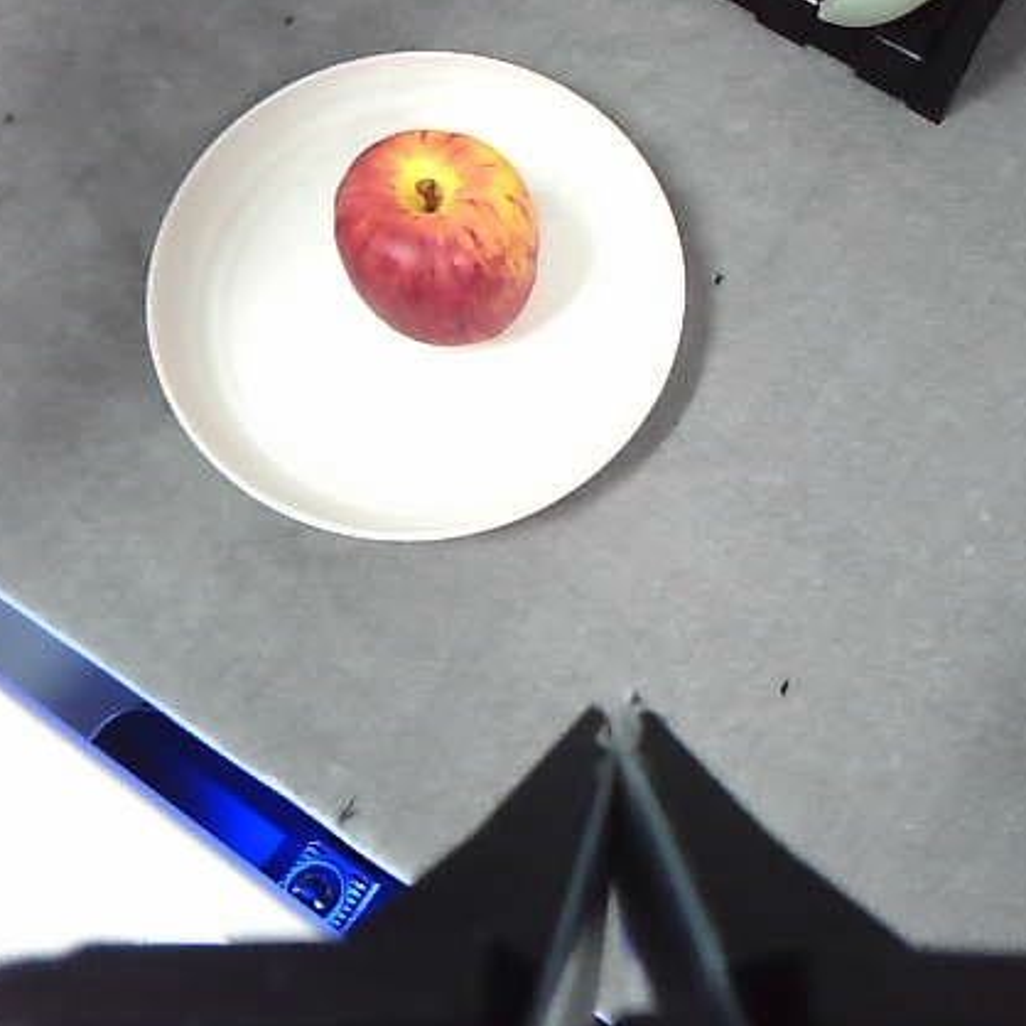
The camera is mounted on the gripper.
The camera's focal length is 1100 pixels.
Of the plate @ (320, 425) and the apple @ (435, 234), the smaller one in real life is the apple.
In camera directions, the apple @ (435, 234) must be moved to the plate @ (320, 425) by 2 inches left, 2 inches down and 2 inches forward.
